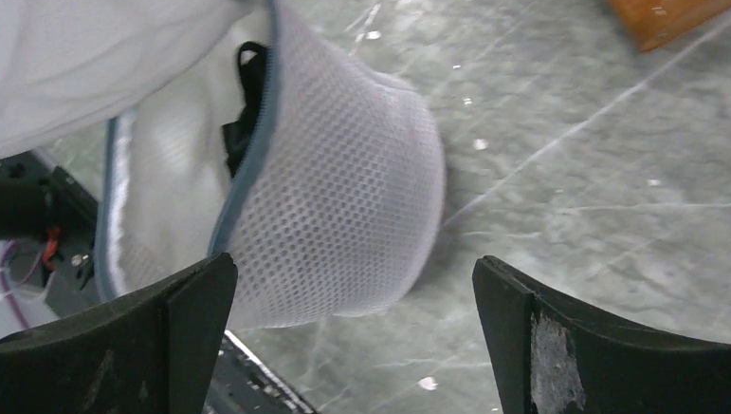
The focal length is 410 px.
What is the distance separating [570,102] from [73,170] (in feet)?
1.513

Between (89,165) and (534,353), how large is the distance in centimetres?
45.9

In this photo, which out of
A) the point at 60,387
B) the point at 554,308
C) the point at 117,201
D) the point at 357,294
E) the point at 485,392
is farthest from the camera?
the point at 485,392

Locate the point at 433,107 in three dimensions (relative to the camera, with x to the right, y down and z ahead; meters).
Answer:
(0.046, -0.066, 0.276)

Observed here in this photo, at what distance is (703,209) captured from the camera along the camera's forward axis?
21.5cm

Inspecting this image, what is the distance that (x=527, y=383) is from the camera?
0.097 meters

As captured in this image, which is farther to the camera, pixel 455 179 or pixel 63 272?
pixel 63 272

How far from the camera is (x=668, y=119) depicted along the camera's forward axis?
22.3cm

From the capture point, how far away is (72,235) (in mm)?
407

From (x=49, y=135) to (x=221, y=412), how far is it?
0.864ft

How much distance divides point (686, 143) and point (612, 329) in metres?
0.202

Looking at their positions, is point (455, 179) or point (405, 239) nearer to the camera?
point (405, 239)

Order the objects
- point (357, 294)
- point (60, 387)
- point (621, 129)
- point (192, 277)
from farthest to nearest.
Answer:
point (621, 129) > point (357, 294) > point (192, 277) > point (60, 387)

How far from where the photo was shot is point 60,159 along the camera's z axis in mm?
434

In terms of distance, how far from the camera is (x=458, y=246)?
0.265 meters

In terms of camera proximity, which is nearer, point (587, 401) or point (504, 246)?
point (587, 401)

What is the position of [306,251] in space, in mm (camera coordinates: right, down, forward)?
(-24, 18, 169)

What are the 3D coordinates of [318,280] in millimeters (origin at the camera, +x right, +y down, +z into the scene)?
(-21, 33, 182)

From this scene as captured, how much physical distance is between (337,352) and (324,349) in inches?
0.40

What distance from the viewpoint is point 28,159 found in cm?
44.4

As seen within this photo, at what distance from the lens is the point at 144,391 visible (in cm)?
8.9

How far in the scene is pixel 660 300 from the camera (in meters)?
0.220
